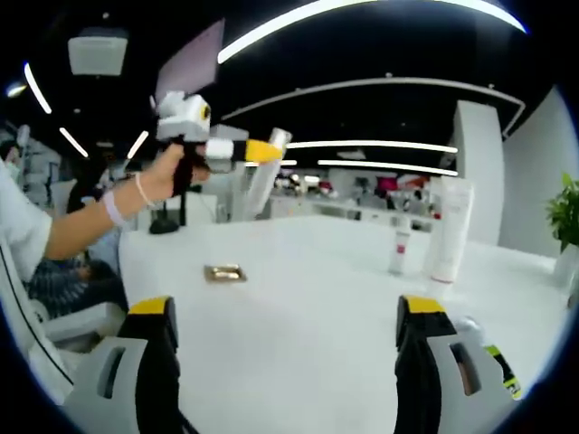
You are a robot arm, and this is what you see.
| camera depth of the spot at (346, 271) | 33.8 cm |
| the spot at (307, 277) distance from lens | 30.8 cm |
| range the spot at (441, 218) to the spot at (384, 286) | 14.5 cm |
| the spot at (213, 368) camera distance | 10.8 cm |
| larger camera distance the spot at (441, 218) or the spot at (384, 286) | the spot at (384, 286) |
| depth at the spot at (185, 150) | 22.7 cm |
